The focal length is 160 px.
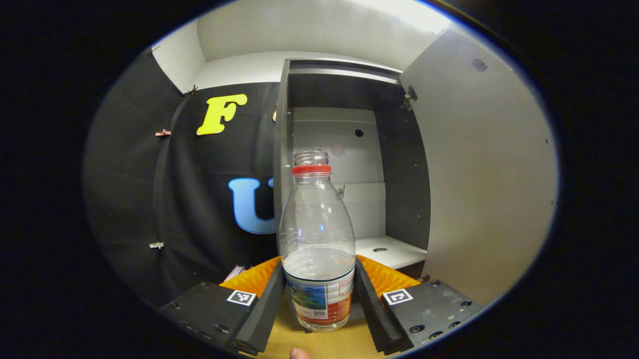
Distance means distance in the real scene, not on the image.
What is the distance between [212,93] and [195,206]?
2.719 feet

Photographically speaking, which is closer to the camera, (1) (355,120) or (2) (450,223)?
(2) (450,223)

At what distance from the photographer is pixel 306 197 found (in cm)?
10.9

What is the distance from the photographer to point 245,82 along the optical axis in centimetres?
81.9

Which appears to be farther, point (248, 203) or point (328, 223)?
point (248, 203)

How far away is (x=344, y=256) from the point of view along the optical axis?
0.320 ft

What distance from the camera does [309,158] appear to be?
11.3cm

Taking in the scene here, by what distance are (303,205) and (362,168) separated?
1.806ft

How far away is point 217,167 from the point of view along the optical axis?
70.0cm

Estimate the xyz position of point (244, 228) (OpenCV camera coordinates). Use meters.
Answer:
(-0.355, 0.257, 0.683)

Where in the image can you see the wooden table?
(319,344)

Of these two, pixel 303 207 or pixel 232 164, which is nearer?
pixel 303 207

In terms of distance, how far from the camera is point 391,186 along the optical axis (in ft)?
1.845

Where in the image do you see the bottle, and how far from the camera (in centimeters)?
(317, 239), 9.7 centimeters

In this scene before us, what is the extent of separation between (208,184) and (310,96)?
26.32 inches

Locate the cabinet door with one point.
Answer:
(484, 169)

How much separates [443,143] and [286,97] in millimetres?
400

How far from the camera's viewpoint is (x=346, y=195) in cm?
59.1

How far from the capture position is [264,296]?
6.8 centimetres

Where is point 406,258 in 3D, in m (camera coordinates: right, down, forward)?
(0.230, 0.228, 0.326)
